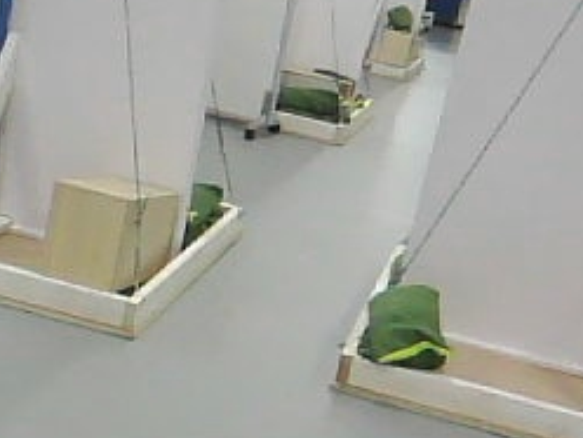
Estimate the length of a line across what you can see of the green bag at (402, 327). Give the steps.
True size ~ 17.1 cm
Endpoints: (365, 327), (438, 327)
Size in the image = 438 - 365 = 73 px
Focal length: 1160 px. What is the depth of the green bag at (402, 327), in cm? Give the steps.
Depth = focal length * true size / size in the image = 1160 * 17.1 / 73 = 271.7 cm
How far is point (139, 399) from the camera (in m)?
2.527
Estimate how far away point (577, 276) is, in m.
3.072
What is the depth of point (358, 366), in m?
2.747
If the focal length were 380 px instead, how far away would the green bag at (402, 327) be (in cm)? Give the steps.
Depth = focal length * true size / size in the image = 380 * 17.1 / 73 = 89.0 cm
